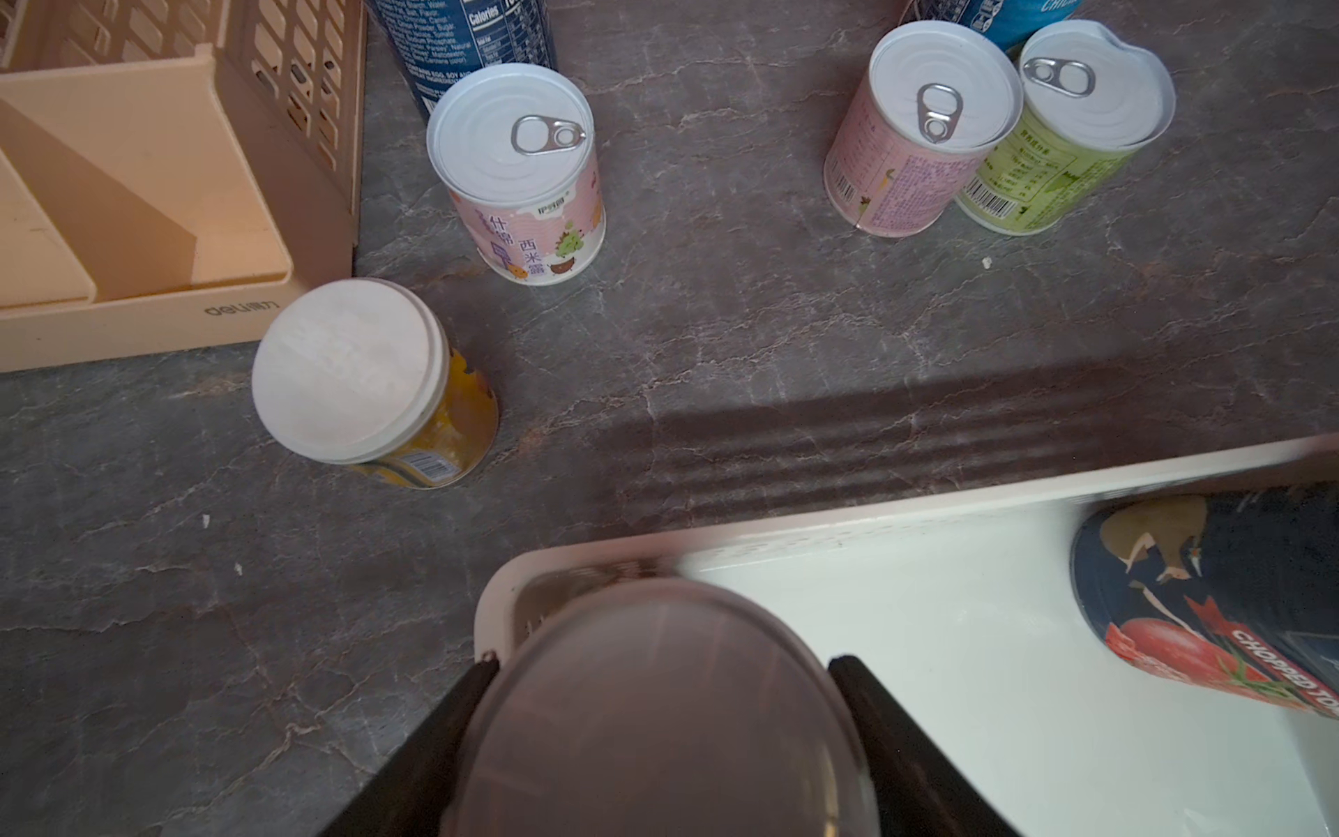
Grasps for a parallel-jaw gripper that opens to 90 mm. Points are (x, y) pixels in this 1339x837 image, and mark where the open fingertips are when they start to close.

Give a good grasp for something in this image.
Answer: [[317, 490], [458, 306]]

